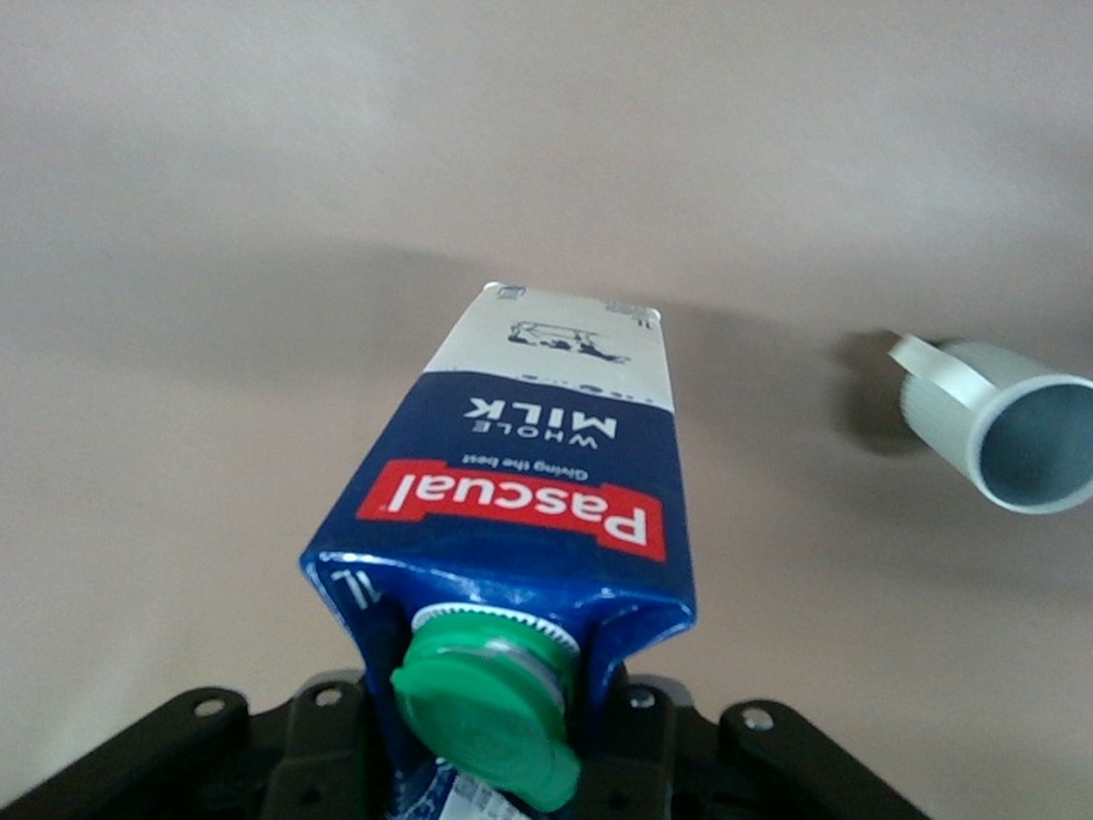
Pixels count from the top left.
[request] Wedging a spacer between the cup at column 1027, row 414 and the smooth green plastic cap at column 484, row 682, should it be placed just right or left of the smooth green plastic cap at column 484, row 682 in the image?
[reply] right
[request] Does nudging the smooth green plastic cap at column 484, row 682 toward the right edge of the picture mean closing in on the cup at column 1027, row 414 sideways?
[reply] yes
